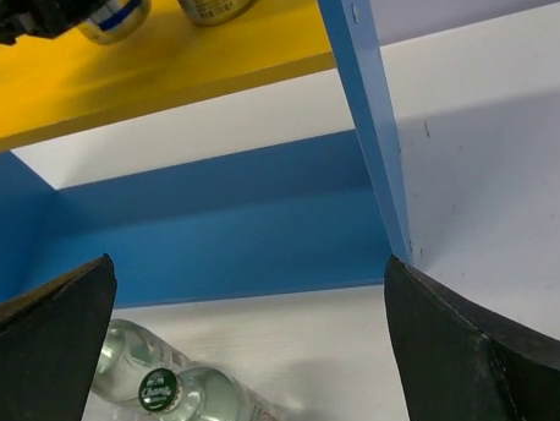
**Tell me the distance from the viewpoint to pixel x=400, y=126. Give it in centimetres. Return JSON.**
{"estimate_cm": 56.9}

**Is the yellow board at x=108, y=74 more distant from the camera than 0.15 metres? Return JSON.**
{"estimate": true}

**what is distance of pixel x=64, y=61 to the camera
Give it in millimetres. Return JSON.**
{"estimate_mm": 348}

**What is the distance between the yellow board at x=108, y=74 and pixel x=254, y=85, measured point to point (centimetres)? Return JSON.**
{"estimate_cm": 11.2}

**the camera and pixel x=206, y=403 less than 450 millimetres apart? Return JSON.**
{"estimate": true}

